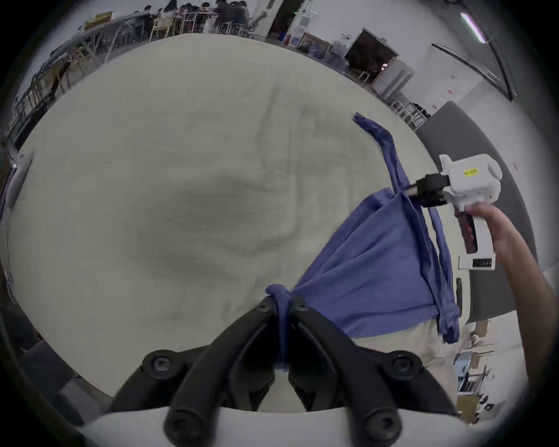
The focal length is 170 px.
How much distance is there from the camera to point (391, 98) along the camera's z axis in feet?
12.65

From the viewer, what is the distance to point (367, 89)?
3857 mm
